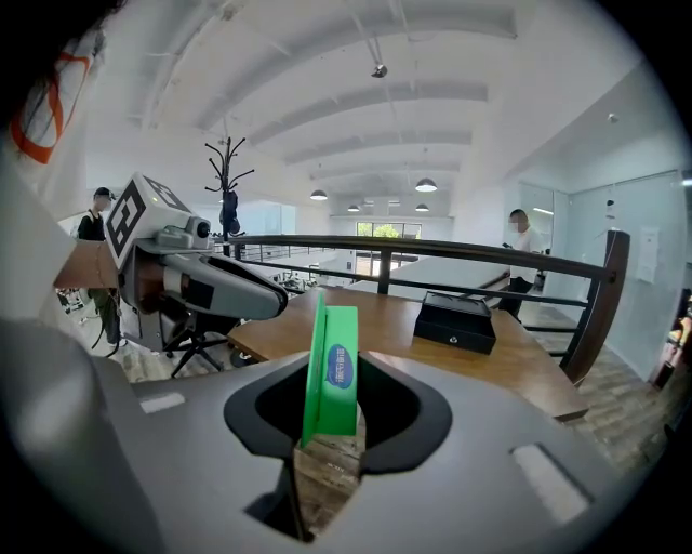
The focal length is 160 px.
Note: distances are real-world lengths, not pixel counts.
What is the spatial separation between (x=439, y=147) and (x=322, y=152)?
300.1 cm

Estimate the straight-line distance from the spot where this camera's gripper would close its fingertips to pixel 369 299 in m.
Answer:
0.664

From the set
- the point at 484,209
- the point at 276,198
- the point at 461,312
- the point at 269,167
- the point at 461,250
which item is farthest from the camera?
the point at 276,198

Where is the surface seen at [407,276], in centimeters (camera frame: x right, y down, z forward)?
(79.7, 4.2, 209.3)

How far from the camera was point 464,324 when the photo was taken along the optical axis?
475 millimetres

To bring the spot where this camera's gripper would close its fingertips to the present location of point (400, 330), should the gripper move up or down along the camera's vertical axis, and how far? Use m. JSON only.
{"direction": "down", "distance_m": 0.133}

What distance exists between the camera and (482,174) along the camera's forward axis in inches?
98.74

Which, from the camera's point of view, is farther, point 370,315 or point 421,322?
point 370,315

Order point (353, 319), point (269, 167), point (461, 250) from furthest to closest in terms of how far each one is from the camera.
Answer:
1. point (269, 167)
2. point (461, 250)
3. point (353, 319)

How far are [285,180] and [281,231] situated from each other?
71.44 inches

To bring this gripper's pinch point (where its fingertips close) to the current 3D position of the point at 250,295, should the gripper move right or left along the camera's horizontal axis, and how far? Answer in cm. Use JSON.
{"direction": "left", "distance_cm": 6.7}

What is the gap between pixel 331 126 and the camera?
2902 millimetres

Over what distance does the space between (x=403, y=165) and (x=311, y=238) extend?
14.652ft

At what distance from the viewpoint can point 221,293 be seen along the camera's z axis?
102mm

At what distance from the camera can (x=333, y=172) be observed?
4678 mm

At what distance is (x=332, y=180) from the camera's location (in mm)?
5101

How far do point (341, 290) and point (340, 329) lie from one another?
0.757 meters

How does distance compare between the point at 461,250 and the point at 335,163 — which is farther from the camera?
the point at 335,163

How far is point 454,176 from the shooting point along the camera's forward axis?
385.8 cm

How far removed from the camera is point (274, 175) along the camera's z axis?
4.334m

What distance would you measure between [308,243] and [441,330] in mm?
851

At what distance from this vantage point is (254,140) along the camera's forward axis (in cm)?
312.7

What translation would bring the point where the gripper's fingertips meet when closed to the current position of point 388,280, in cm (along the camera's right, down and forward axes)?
(23.7, -1.2, 77.8)

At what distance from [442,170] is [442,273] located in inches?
147.11

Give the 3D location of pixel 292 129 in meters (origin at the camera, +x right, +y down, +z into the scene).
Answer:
(-1.265, -3.341, 2.952)

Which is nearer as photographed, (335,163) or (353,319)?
(353,319)

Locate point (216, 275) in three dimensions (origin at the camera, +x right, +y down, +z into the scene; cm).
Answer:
(-9.6, 0.2, 10.1)
